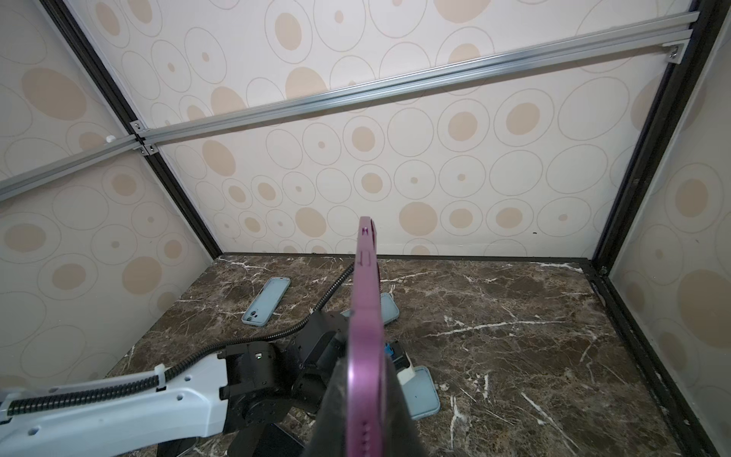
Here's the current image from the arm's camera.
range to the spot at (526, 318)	20.6 inches.
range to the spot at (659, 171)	18.2 inches.
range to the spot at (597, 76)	17.3 inches.
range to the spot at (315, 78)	21.9 inches.
